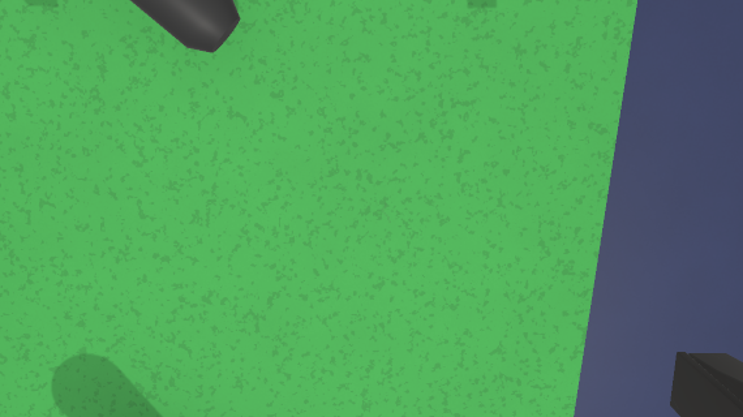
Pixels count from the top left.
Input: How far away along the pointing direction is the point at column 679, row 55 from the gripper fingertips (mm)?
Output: 140 mm
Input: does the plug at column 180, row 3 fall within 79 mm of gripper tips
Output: No
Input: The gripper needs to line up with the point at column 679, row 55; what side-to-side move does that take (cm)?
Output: Right: 11.7 cm
